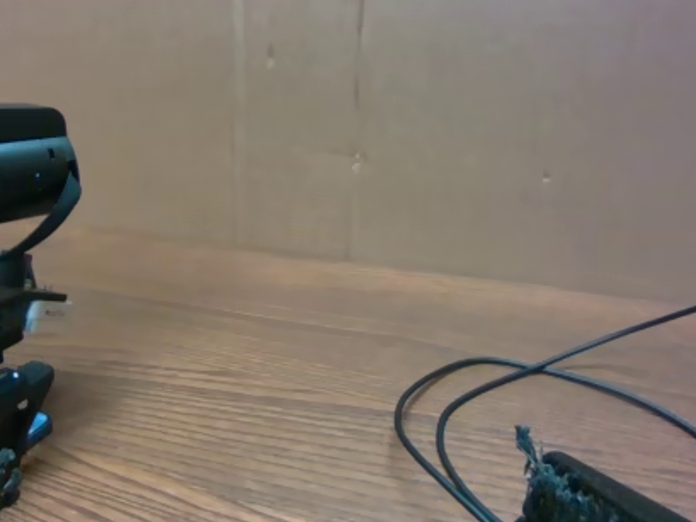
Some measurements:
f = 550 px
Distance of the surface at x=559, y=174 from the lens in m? 0.577 meters.
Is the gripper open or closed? The gripper looks open, with a wide gap between the dark parts at the left and lower right edges.
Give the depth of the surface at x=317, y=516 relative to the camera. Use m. 0.317 meters.
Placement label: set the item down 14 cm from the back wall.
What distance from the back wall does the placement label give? 14 cm
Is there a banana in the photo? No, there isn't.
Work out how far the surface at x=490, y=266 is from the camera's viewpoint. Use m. 0.624 meters.
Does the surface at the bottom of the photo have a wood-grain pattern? Yes, it has a brown wood-grain pattern.
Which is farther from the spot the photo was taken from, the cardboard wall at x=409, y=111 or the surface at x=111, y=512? The cardboard wall at x=409, y=111.
